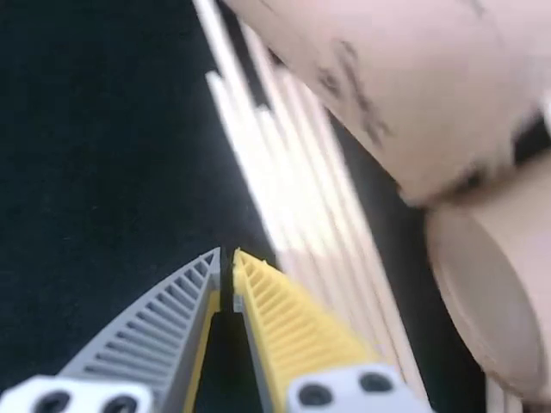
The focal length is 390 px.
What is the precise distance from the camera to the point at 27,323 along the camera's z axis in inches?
5.16

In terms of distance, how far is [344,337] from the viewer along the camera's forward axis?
0.090 m

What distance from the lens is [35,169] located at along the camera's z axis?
134 millimetres

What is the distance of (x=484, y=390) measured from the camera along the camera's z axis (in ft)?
0.441

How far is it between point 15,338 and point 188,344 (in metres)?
0.078

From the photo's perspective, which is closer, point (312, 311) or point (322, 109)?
point (312, 311)

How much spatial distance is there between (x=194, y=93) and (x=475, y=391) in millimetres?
142

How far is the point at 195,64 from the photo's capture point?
5.43 inches

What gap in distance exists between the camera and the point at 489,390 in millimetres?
134

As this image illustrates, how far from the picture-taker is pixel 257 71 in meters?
0.139

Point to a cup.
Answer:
(405, 77)

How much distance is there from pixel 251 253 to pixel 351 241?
0.115 feet

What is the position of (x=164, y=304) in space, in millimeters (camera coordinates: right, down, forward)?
(-27, 27, 103)

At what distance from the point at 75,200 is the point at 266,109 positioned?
0.073 metres

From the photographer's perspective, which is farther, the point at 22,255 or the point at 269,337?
the point at 22,255

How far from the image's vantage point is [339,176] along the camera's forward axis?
138 mm

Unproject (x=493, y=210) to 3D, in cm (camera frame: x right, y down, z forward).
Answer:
(5.8, 0.2, 10.1)
